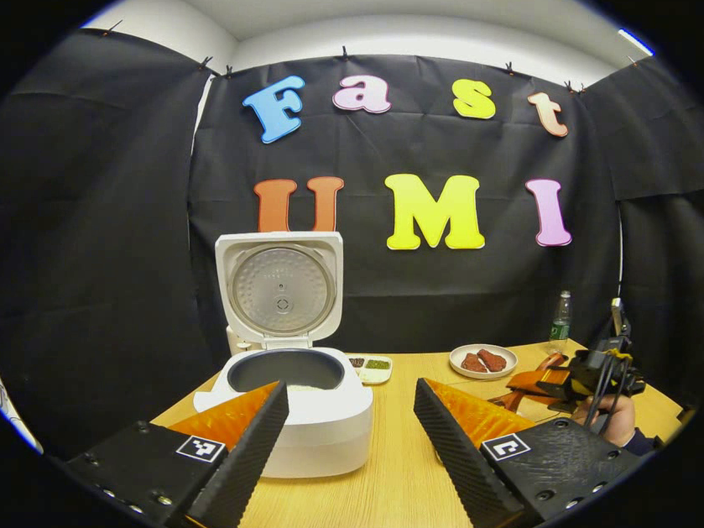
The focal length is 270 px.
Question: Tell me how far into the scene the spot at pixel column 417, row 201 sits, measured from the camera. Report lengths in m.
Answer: 0.889 m

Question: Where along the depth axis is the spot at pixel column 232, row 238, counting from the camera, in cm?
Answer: 44.7 cm

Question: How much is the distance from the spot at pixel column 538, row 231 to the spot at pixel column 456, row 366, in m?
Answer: 0.642 m

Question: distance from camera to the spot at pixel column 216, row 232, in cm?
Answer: 90.3 cm

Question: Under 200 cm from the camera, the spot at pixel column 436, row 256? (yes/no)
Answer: Yes

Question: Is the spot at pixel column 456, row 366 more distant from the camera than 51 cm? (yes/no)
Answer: Yes

